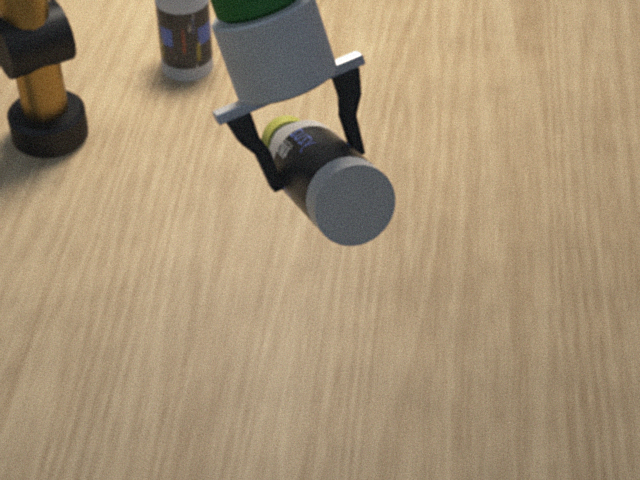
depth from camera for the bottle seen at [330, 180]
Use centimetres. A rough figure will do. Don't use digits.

Sixty-three centimetres

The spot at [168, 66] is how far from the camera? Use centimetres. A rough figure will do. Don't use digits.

One hundred twenty-six centimetres

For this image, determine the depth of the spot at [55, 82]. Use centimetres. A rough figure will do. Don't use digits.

One hundred fourteen centimetres

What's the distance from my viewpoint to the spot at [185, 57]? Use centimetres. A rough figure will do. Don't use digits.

One hundred twenty-five centimetres

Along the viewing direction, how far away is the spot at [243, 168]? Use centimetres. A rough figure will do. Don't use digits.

One hundred sixteen centimetres

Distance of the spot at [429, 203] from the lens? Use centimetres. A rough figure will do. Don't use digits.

One hundred thirteen centimetres

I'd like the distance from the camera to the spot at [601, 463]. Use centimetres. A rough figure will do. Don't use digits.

Ninety-two centimetres

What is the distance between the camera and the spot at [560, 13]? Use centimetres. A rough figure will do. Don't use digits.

One hundred thirty-six centimetres

